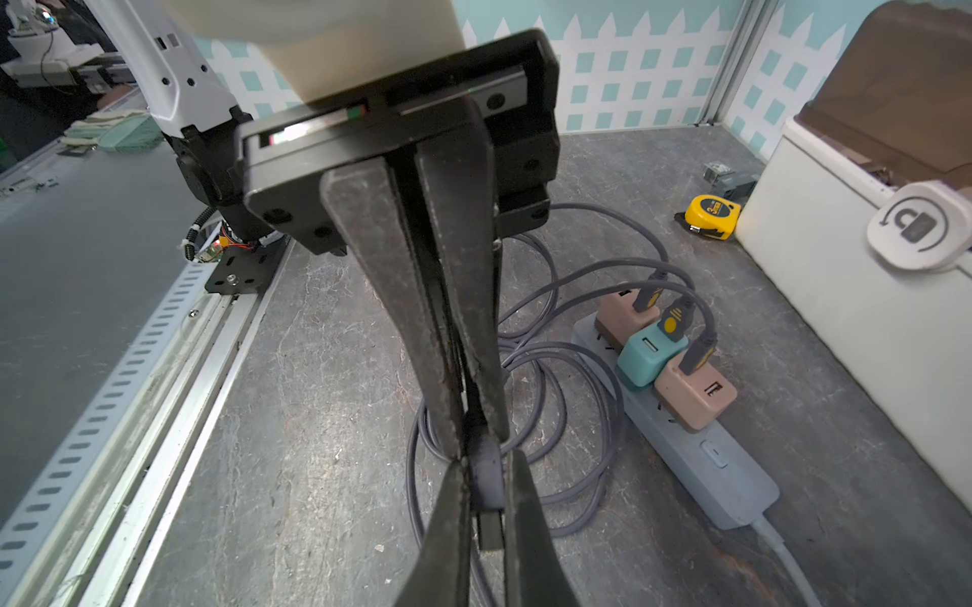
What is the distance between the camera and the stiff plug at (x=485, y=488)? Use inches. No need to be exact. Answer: 3 inches.
